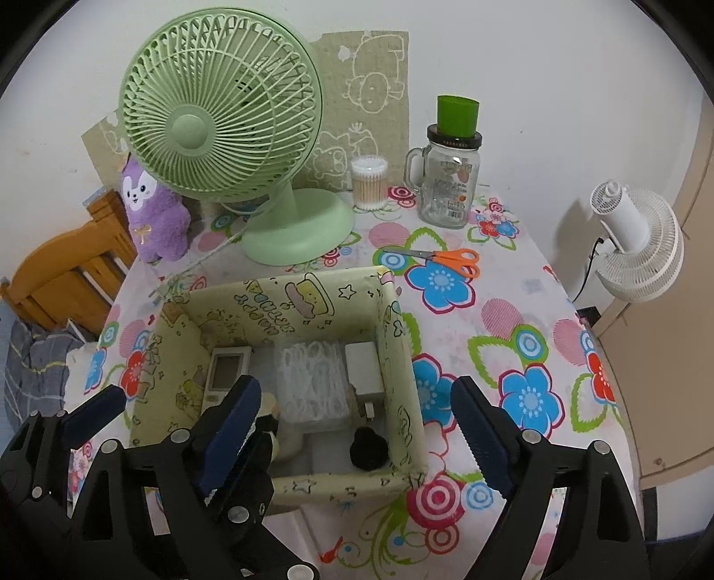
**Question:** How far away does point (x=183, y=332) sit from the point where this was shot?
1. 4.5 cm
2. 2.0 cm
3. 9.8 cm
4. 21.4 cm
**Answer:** 4

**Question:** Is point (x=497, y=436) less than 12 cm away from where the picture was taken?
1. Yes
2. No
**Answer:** 1

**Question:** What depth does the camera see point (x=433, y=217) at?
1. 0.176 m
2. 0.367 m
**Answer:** 2

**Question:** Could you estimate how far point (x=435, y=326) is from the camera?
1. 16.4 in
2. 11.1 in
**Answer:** 2

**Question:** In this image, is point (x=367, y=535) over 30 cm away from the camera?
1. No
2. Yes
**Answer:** 1

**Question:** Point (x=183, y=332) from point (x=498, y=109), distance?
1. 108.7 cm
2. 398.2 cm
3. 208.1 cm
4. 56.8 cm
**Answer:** 4

